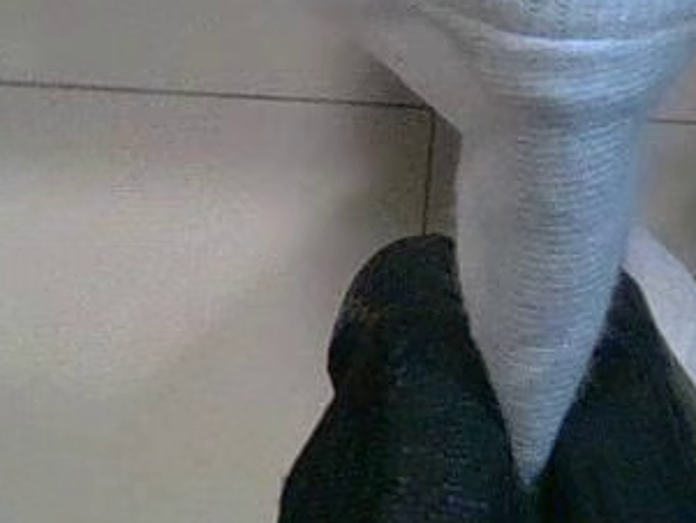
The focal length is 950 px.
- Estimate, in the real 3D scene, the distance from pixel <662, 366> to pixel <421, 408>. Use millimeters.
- They're about 19 mm apart.
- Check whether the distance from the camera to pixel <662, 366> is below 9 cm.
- yes
